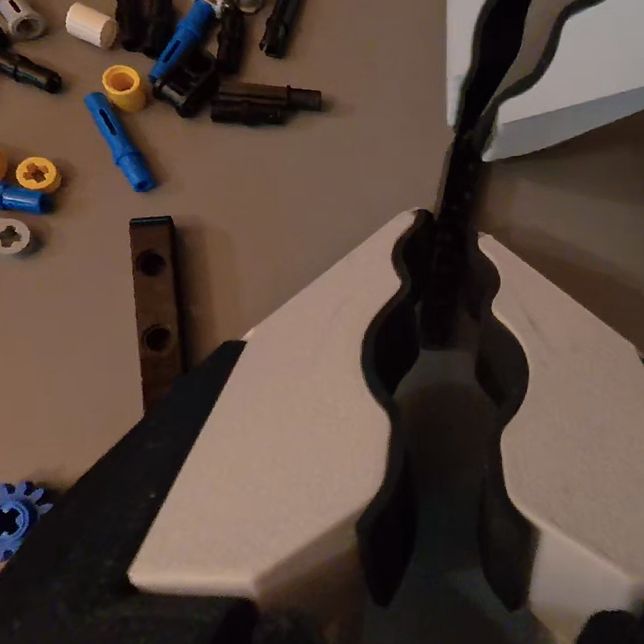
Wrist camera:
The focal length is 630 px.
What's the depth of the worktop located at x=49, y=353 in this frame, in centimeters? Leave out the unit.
14.4
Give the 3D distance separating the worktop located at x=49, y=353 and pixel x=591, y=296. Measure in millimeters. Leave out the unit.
122
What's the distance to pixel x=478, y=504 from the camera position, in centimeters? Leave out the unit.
13.8
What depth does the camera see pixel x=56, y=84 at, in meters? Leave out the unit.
0.155
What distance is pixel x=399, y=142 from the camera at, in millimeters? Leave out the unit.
158
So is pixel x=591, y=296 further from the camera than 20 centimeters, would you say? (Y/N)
N
